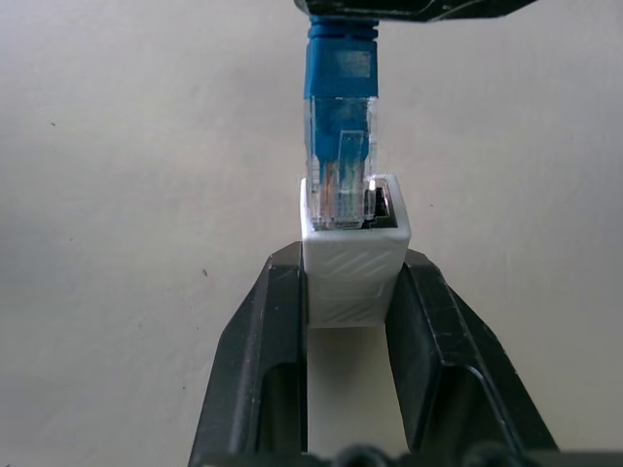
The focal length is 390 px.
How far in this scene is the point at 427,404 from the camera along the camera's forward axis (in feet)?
0.213

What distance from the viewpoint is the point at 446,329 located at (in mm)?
66

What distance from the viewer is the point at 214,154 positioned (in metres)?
0.126

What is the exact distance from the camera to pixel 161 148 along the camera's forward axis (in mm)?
126

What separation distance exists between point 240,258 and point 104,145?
0.062 meters

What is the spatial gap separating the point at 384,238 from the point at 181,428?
0.064m

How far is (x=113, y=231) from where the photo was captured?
0.110 metres

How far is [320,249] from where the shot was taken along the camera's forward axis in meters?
0.075

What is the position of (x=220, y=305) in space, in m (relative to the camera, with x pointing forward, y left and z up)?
(0.102, 0.024, -0.019)

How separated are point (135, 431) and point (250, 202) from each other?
67 millimetres

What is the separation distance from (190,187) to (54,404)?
0.218 ft

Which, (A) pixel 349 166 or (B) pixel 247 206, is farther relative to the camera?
(B) pixel 247 206

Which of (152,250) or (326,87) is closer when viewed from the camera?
(326,87)

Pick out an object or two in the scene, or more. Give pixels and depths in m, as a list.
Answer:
- white coupler (353, 273): 0.079 m

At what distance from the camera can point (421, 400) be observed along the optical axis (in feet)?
0.216

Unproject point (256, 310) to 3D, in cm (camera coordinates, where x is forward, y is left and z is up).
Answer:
(7.0, 1.0, -1.4)

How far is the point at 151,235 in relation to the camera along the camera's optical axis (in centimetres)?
11.0
